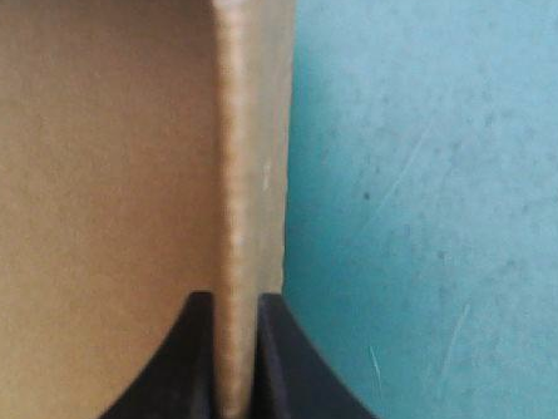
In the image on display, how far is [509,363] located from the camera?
0.697ft

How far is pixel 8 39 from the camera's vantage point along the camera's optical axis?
0.166m

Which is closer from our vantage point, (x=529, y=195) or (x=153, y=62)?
(x=153, y=62)

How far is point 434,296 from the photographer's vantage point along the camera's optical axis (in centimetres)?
21.4

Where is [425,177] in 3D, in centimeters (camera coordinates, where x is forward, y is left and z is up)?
(21.2, -4.9, 1.1)

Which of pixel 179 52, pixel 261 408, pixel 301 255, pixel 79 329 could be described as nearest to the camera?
pixel 261 408

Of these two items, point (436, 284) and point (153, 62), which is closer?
point (153, 62)

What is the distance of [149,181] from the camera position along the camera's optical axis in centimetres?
17.4

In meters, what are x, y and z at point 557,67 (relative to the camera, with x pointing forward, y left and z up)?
(0.207, -0.089, 0.046)

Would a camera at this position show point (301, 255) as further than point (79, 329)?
Yes

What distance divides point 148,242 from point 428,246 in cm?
9.4

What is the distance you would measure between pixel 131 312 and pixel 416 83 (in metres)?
0.120

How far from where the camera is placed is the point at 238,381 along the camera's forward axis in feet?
0.311

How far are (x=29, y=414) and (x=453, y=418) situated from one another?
0.454 feet

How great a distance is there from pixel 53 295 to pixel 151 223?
4.0cm

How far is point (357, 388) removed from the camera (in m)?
0.217

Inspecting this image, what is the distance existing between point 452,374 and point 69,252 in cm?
13.0

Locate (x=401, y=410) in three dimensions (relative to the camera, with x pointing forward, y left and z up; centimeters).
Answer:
(21.6, -4.1, -6.7)

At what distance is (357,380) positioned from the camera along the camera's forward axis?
0.217m

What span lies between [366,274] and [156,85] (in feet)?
0.319

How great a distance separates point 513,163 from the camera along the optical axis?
0.210 meters

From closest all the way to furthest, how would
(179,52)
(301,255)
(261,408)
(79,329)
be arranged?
(261,408) → (179,52) → (79,329) → (301,255)

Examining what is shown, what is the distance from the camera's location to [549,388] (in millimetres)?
212
